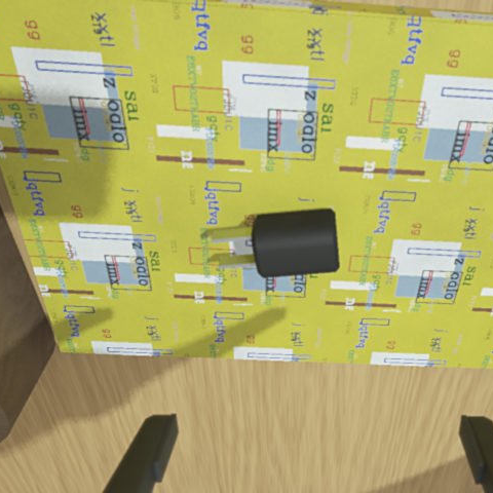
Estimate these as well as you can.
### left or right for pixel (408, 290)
right

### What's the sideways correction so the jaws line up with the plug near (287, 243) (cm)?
1.2 left

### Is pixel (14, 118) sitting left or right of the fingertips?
left

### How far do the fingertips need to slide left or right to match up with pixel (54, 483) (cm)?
18.0 left

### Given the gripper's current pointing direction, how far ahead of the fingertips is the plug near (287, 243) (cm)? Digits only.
7.5

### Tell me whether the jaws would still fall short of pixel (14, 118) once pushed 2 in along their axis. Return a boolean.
true

